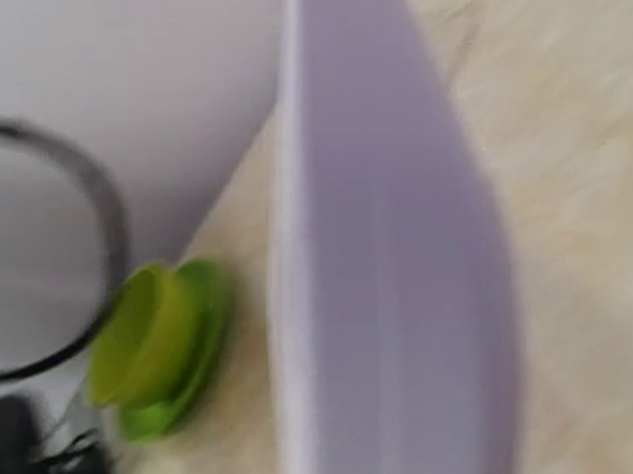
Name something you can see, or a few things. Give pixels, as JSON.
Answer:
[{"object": "case", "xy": [393, 340]}]

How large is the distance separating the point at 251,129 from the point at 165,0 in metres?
0.139

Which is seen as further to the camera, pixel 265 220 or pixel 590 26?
pixel 265 220

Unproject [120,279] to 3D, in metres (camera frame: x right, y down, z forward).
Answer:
(-0.180, 0.039, 0.798)

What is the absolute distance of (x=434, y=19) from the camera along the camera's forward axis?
58.9 centimetres

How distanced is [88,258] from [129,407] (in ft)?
0.626

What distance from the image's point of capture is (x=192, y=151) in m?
0.776

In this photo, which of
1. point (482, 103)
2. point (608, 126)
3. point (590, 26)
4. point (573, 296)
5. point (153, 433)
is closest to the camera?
point (573, 296)

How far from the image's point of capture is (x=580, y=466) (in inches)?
13.13

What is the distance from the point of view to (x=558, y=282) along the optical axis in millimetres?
388

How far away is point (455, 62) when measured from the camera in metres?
0.543

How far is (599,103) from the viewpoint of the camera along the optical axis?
416 mm

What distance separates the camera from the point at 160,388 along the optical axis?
61.5cm

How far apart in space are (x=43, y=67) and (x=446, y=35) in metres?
0.344

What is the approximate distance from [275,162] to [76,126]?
0.180 metres

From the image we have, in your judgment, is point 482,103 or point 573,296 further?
point 482,103

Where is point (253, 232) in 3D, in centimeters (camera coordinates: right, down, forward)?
(-4.9, -0.3, 67.5)

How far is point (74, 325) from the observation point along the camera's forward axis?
0.802m
